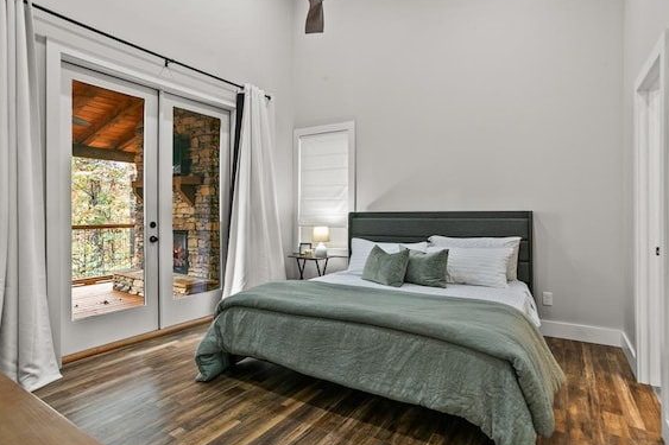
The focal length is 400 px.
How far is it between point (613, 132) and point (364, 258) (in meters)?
2.39

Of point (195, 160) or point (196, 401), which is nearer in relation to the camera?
point (196, 401)

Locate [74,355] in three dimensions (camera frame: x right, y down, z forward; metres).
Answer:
(-1.98, 1.01, 3.09)

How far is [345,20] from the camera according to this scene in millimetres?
4697

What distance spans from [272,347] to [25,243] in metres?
1.72

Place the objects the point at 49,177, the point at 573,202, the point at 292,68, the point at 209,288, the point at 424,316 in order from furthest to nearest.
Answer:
the point at 292,68
the point at 209,288
the point at 573,202
the point at 49,177
the point at 424,316

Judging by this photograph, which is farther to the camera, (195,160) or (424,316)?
(195,160)

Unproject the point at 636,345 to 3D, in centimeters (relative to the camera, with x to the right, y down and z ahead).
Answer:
(208, 85, 281)

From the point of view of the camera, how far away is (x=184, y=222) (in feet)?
13.0

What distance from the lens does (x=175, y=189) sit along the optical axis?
3.88 m

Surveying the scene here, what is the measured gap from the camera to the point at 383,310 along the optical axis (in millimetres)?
2316

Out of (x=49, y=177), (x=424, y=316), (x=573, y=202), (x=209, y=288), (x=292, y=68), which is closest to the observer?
(x=424, y=316)

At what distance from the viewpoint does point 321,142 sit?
4910 mm

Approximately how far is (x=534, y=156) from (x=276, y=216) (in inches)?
106

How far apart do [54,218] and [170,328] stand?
1444mm

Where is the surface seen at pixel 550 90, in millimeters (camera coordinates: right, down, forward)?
(1943, -1186, 3619)

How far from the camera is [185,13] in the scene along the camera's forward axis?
380 centimetres

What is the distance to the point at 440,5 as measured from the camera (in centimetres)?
412

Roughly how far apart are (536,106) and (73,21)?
3.85m

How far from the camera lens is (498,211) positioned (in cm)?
380

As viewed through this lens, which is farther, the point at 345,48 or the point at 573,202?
the point at 345,48

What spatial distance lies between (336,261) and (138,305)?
2143 mm

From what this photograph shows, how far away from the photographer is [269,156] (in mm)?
4507
